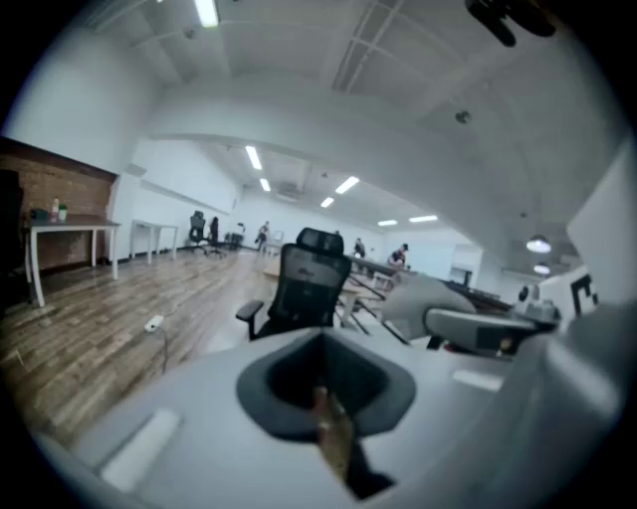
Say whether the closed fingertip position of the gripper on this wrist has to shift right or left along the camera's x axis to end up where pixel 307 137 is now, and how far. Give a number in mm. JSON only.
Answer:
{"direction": "left", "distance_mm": 176}

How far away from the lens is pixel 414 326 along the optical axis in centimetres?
13.7

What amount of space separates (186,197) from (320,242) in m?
3.946

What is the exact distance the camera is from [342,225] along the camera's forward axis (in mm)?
6203

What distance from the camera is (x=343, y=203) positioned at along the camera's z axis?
5.856m

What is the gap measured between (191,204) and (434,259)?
7.591m

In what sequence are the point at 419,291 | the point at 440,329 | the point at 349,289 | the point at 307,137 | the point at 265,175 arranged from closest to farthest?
the point at 440,329, the point at 419,291, the point at 349,289, the point at 307,137, the point at 265,175

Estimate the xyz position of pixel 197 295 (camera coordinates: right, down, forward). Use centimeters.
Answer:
(-162.6, 55.2, 161.6)

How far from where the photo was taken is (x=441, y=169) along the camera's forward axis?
180.7 cm

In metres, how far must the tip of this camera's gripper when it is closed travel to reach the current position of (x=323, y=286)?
0.913

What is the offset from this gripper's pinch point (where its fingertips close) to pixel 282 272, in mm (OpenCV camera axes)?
(-269, 75, 889)

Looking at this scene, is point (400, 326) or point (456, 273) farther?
point (456, 273)

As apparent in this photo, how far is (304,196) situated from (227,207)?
120.77 inches

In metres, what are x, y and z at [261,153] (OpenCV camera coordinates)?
(-1.649, -2.820, 3.551)

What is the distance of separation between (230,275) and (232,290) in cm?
71.7

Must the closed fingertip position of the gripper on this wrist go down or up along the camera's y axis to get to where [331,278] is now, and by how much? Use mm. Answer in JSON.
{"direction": "down", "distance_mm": 118}

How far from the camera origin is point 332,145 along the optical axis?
1666 millimetres

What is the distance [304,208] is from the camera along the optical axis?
6.030 m

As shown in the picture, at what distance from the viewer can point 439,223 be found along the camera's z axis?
4.304m

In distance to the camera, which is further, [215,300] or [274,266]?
[215,300]

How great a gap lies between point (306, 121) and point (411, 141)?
1536mm

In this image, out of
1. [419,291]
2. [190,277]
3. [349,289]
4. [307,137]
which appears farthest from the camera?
[190,277]

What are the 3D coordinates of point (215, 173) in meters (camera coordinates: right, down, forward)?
(-3.116, -2.409, 3.586)

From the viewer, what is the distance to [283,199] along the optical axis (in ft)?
19.246

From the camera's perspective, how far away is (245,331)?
1.337 metres

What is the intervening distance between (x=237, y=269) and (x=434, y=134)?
181.35 inches

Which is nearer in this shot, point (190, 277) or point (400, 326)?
point (400, 326)
